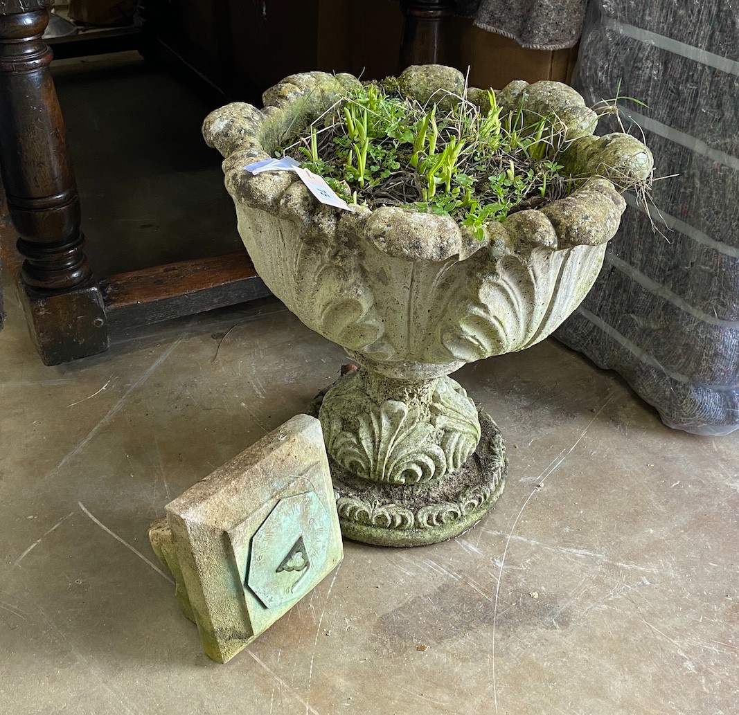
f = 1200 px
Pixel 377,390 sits 1.57 m from the camera.
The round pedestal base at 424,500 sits 1.57 m from the camera.
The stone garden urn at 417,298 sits 1.32 m from the camera.
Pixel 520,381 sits 1.85 m from the camera.
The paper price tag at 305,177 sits 1.28 m from the camera.
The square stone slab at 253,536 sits 1.33 m from the camera.
